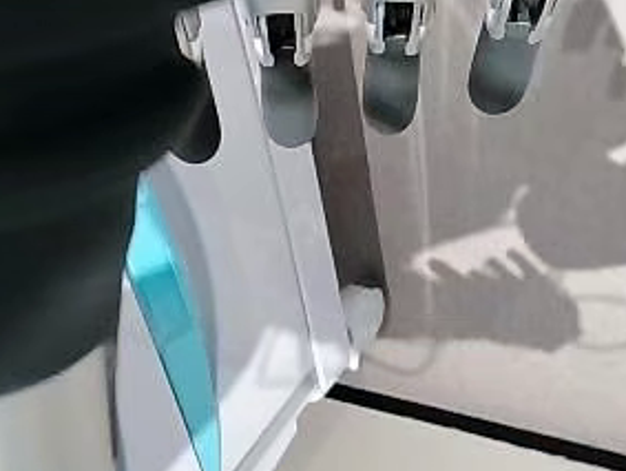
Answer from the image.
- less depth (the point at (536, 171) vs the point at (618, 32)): the point at (618, 32)
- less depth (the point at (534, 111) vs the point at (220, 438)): the point at (220, 438)
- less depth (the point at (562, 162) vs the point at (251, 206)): the point at (251, 206)
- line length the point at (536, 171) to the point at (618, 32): 168mm
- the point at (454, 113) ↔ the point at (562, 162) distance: 132mm
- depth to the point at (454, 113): 775mm
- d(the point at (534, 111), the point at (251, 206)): 326mm
